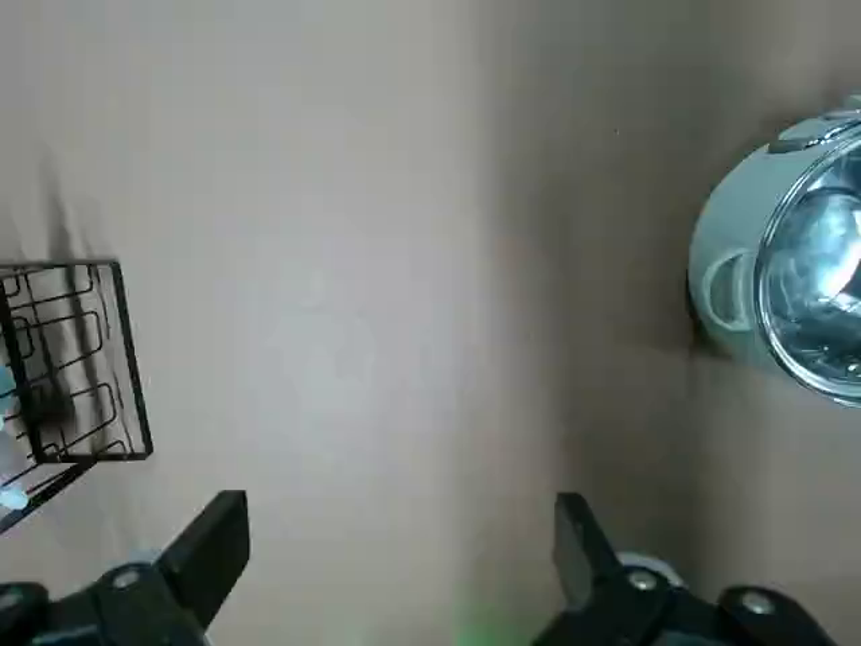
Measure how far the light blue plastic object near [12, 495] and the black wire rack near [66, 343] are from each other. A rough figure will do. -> roughly 7 in
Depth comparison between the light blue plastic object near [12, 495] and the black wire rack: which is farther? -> My answer is the black wire rack.
